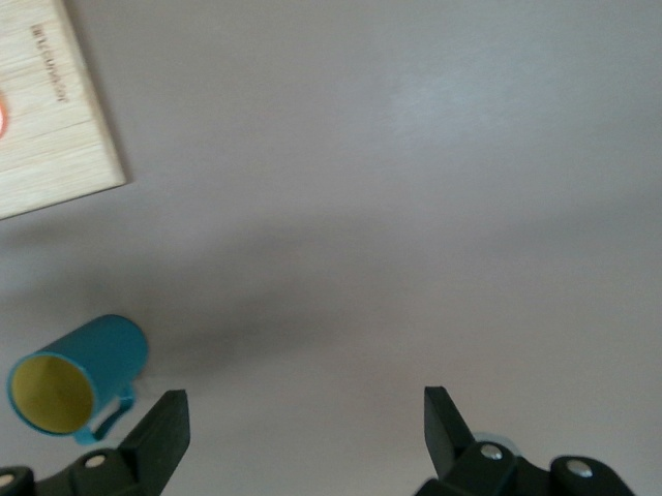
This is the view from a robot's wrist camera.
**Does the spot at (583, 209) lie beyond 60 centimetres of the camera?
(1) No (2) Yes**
1

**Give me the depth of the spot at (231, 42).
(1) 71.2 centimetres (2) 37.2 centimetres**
2

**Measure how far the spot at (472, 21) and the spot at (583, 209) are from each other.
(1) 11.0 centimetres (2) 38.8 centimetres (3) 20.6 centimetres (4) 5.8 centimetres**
3

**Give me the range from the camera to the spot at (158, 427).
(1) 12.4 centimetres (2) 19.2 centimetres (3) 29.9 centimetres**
1

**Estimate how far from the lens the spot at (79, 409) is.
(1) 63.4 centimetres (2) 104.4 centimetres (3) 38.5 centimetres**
3

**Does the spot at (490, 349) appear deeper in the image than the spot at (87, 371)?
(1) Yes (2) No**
1

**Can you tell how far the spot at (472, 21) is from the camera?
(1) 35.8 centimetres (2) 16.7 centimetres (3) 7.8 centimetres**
1

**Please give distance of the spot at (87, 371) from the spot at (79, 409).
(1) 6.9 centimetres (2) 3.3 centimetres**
1

